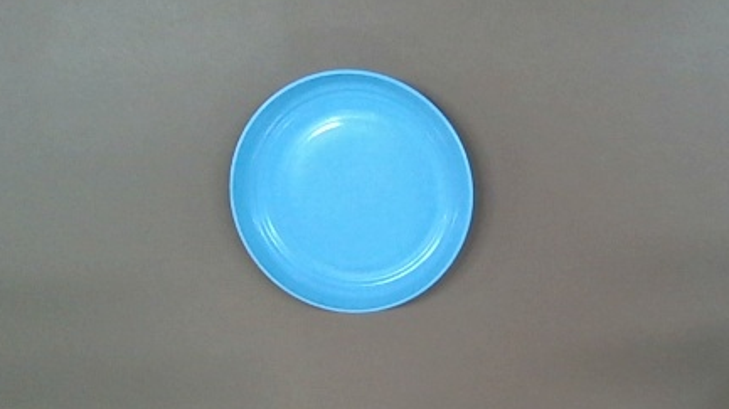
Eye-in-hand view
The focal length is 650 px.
Across, is the blue plate bigger than 500 millimetres? -> No
If I'm looking through this camera, how far away is the blue plate? -> 546 millimetres
